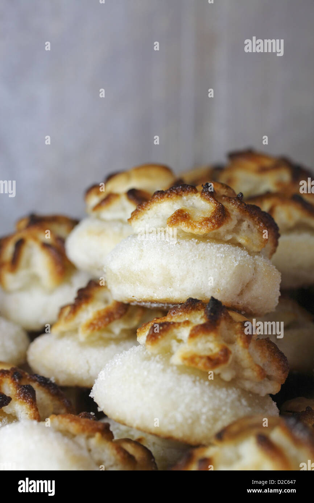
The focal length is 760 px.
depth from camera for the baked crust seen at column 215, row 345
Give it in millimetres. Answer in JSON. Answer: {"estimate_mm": 194}
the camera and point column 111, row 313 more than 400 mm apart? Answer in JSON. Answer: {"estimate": false}
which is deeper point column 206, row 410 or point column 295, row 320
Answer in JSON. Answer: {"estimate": "point column 295, row 320"}
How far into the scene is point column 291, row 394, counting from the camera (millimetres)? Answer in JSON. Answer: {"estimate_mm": 233}
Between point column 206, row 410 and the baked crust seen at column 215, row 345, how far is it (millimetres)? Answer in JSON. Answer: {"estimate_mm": 16}
